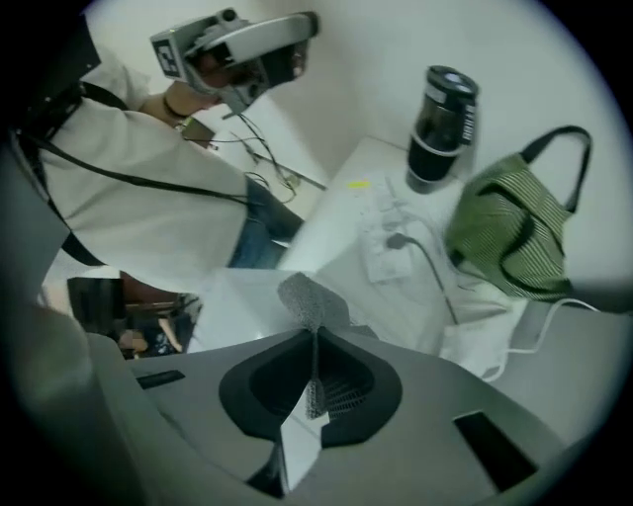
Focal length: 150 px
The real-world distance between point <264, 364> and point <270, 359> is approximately 4 millimeters.
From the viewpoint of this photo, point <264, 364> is 68 millimeters away.
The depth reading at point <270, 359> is 71 millimeters.
